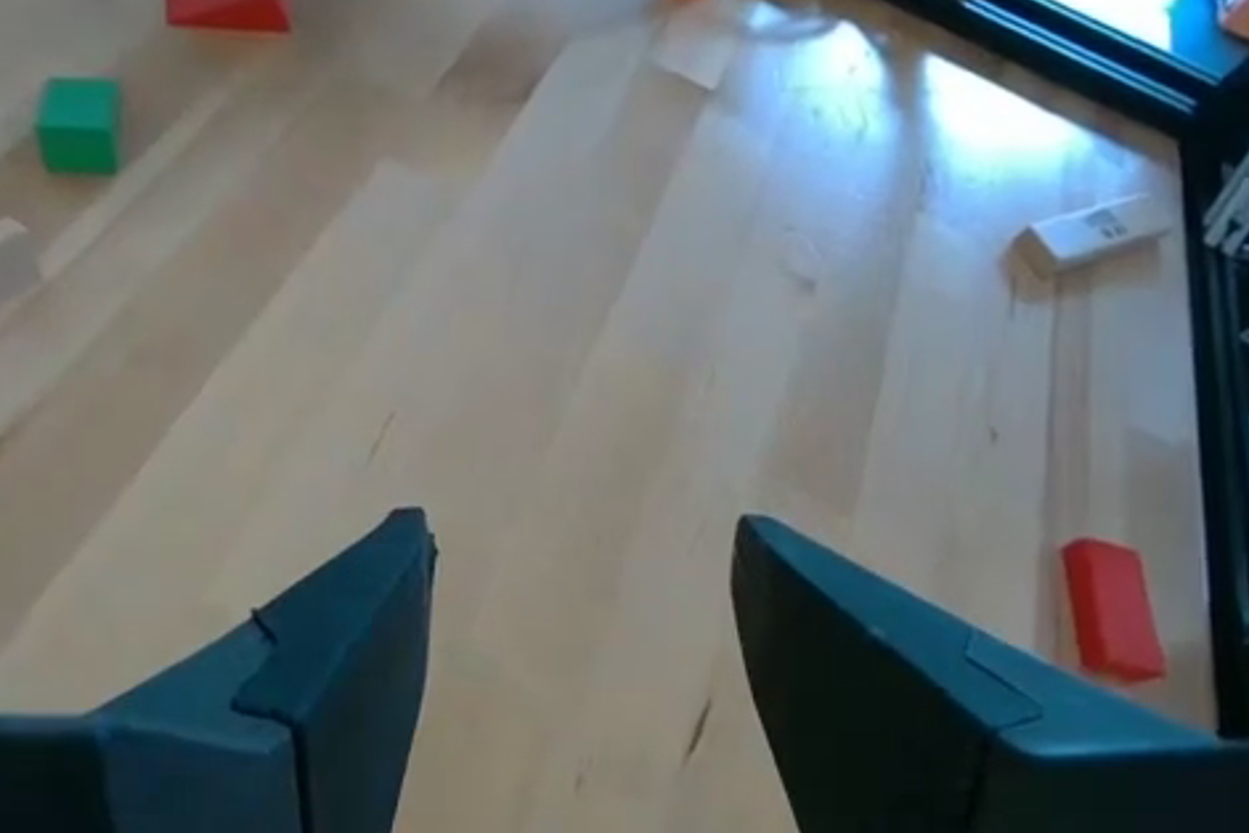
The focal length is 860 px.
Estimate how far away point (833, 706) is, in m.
0.079
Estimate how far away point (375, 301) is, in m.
0.400
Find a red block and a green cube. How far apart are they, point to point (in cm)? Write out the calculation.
Red block: at (1120, 648), depth ≈ 38.3 cm
Green cube: at (83, 99), depth ≈ 39.9 cm
Gap in the image plane ≈ 53.8 cm
Depth gap = 39.9 - 38.3 = 1.6 cm
Total distance = √(gap in the image plane² + depth gap²) = √(53.8² + 1.6²) = 53.8 cm
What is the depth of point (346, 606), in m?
0.078
